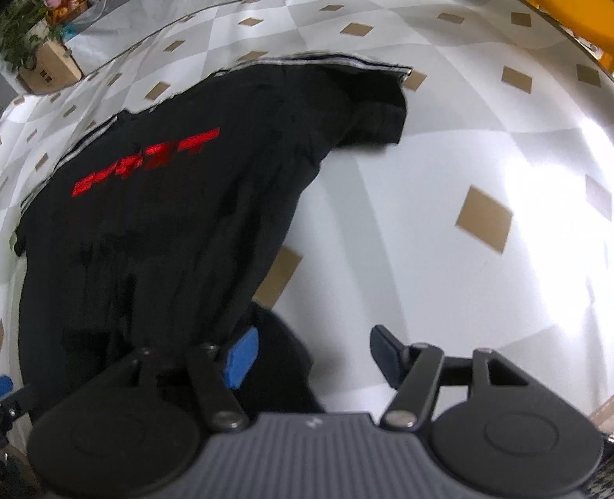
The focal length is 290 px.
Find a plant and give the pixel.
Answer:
(30, 39)

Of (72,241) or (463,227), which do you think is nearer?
(463,227)

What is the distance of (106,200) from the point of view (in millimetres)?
267

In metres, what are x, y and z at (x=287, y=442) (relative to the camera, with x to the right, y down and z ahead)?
(-0.004, 0.038, 0.048)

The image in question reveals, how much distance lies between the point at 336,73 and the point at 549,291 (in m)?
0.284

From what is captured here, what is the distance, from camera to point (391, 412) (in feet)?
0.187

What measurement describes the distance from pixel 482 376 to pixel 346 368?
11.4 cm

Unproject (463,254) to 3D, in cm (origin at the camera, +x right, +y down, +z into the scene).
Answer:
(11.2, 0.3, 18.9)

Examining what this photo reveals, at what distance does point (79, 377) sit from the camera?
0.627 feet

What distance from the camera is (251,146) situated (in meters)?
0.252

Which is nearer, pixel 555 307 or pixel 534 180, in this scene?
pixel 555 307

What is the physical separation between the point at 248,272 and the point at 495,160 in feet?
0.767

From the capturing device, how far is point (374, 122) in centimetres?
23.0

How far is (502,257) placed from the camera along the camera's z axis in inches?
7.21

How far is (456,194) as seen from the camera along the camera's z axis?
20.9 centimetres

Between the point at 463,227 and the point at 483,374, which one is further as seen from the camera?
the point at 463,227

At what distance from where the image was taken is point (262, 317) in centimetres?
19.1

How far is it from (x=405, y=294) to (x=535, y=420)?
14.4cm
